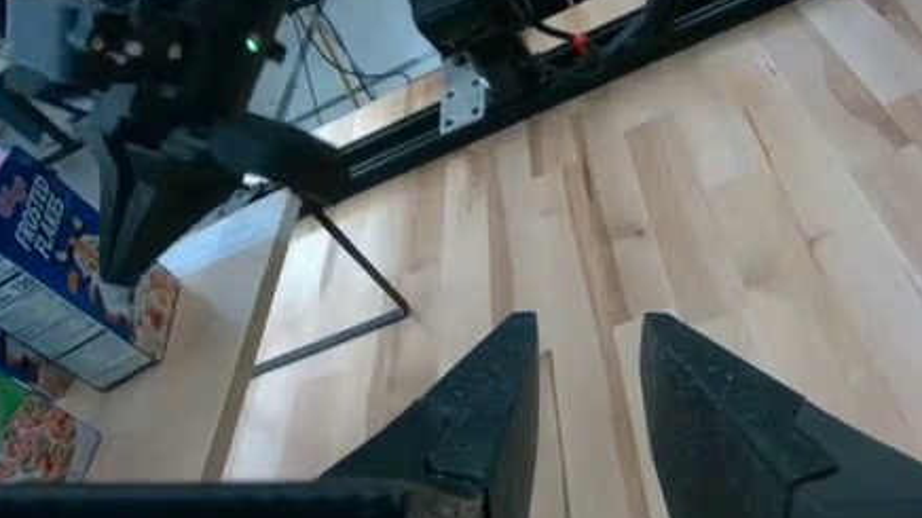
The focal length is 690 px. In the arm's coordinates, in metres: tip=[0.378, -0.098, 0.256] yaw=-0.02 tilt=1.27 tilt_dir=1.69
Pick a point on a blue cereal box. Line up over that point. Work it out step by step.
Blue cereal box: at (3, 239)
Going straight down, the gripper lands: below the picture
Offset right in the picture ≈ -0.297 m
Offset up in the picture ≈ 0.178 m
Picture right, in the arm's axes = (cos(yaw), sin(yaw)) = (cos(-0.02), sin(-0.02)) = (1.000, -0.020)
Picture up, in the arm's axes = (-sin(yaw), cos(yaw)) = (0.020, 1.000)
Move = offset right × picture right + offset up × picture up = -0.297 × (1.000, -0.020) + 0.178 × (0.020, 1.000) = (-0.293, 0.184) m
Goal = tip + move = (0.378, -0.098) + (-0.293, 0.184) = (0.085, 0.086) m
Distance to move = √((-0.293)² + 0.184²) = 0.346 m
Lined up before moving (within 0.02 m)? 0.346 ≥ 0.02, so no
